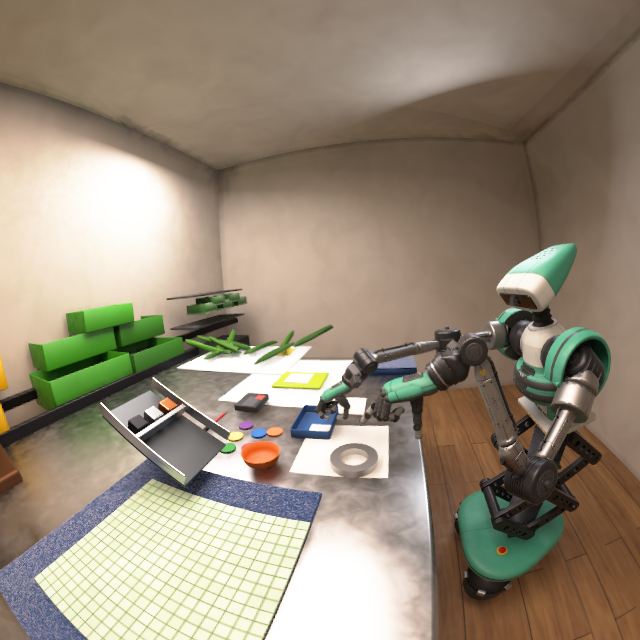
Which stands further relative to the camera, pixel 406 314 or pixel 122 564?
pixel 406 314

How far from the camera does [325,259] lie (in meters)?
2.94

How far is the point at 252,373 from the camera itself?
1489mm

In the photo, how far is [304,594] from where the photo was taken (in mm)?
306

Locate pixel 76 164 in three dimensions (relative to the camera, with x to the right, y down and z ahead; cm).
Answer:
(-171.4, -109.5, 121.5)

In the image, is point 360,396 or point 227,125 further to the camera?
point 227,125

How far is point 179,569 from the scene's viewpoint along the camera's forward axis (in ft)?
1.04

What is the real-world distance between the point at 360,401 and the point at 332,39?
2.02 metres

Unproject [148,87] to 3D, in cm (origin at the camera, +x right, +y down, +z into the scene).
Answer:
(-119.9, -162.5, 120.6)

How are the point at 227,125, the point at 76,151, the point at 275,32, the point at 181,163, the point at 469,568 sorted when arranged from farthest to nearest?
the point at 181,163 > the point at 227,125 > the point at 76,151 > the point at 275,32 > the point at 469,568

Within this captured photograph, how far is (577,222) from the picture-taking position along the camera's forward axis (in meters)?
1.60

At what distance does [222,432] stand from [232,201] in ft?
10.01

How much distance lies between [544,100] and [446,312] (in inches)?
93.11

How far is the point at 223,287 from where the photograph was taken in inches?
128.96

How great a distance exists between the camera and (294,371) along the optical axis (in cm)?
149.8

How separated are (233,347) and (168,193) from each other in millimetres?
1712

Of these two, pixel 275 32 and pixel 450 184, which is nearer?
pixel 275 32

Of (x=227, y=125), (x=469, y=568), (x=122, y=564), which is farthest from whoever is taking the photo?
(x=227, y=125)

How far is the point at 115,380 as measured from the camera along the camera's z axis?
123.1 centimetres

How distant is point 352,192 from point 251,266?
4.632 feet

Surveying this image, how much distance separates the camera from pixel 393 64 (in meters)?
1.31

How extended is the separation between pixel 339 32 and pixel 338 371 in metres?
2.01

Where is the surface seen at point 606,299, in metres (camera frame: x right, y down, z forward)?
(2.213, -0.158, 1.343)
